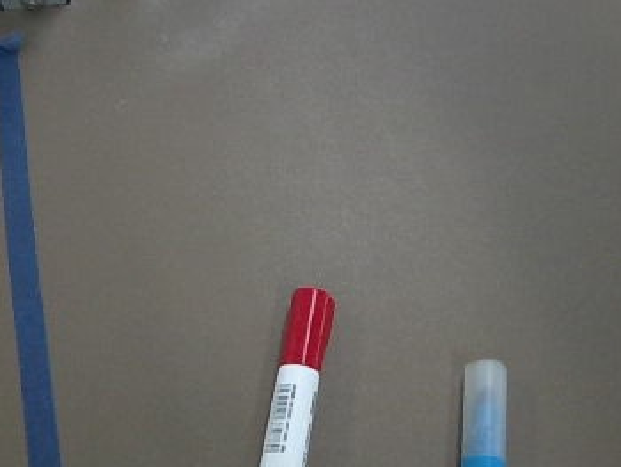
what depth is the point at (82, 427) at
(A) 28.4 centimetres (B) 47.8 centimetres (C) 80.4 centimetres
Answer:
(A) 28.4 centimetres
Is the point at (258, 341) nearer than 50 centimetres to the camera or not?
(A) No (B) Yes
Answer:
(B) Yes
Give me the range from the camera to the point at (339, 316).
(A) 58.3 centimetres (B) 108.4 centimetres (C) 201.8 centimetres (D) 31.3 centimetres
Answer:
(D) 31.3 centimetres
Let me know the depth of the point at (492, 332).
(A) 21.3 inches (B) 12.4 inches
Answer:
(B) 12.4 inches
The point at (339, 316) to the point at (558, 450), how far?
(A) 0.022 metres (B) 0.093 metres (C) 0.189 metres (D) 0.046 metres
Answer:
(B) 0.093 metres
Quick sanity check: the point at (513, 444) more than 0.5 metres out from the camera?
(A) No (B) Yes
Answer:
(A) No
